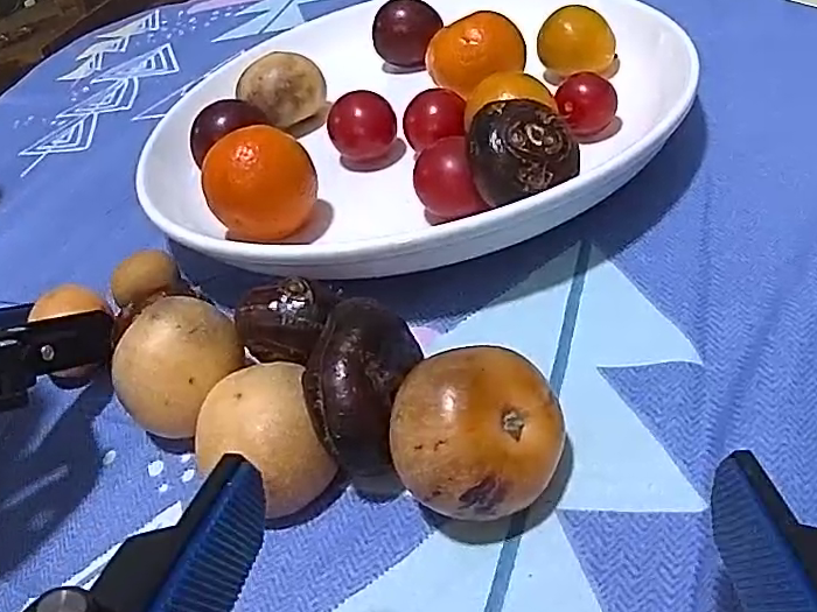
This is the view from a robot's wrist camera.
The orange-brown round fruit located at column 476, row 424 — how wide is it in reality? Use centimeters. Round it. 4 cm.
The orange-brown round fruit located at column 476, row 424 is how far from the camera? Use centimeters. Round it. 16 cm.
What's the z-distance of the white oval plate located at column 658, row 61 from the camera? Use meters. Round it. 0.31 m.
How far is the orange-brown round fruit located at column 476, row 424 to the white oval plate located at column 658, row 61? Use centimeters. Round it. 22 cm.
